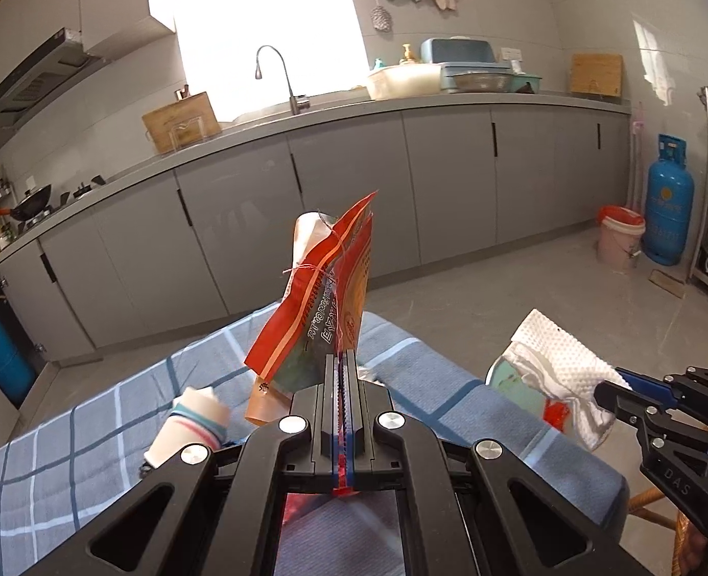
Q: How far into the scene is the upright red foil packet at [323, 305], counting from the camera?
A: About 13.9 centimetres
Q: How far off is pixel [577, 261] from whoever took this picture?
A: About 128.0 centimetres
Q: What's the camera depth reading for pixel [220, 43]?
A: About 113.3 centimetres
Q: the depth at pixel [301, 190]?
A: About 108.8 centimetres
